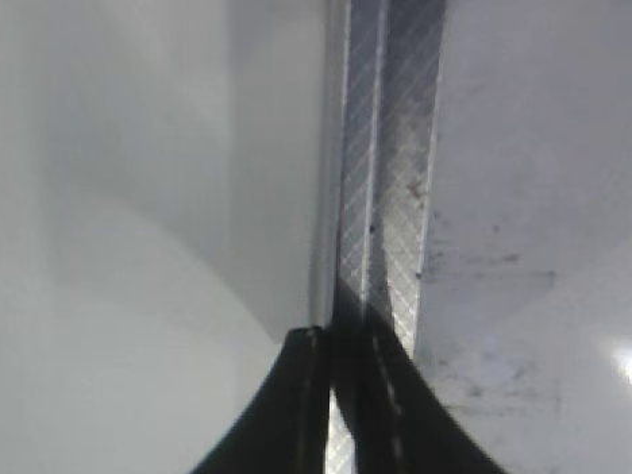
the surface at (157, 57) camera depth: 0.105 meters
depth of the surface at (596, 16): 0.104 meters
depth of the surface at (15, 199): 0.112 meters
